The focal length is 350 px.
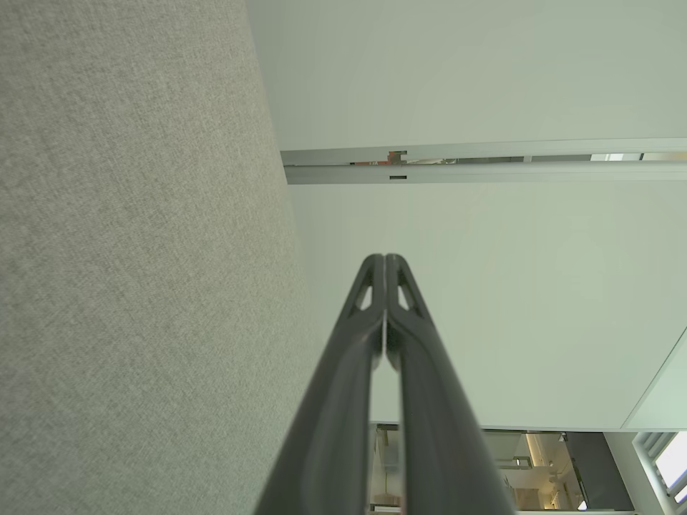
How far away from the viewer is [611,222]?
685 millimetres

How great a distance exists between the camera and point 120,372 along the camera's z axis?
18.0cm

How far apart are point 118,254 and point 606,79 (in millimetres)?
715

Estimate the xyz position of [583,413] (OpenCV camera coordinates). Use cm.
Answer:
(81.6, 53.2, 111.3)

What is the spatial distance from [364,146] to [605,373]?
993 mm

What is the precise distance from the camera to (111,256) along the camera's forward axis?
174 mm

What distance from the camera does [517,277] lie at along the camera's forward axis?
31.37 inches

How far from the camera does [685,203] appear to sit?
640mm

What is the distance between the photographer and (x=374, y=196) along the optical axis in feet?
2.360

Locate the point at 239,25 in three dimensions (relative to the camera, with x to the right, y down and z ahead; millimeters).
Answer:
(-89, -200, 296)

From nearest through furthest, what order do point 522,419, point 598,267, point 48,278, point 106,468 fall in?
point 48,278
point 106,468
point 598,267
point 522,419

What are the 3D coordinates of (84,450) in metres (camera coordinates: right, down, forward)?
(-0.115, 0.086, 0.162)

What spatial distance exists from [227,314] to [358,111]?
0.473 meters

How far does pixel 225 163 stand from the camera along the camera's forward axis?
27.0 centimetres

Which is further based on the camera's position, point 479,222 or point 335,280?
point 335,280

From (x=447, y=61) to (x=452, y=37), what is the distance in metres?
0.035

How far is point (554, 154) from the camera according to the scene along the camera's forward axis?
0.619 metres

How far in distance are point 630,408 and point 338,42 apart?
55.33 inches

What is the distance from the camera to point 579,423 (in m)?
1.145

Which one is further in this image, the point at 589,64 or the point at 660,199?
the point at 660,199

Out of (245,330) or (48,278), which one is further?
(245,330)

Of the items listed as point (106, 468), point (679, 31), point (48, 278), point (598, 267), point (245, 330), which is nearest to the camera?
point (48, 278)

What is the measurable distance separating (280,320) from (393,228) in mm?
443
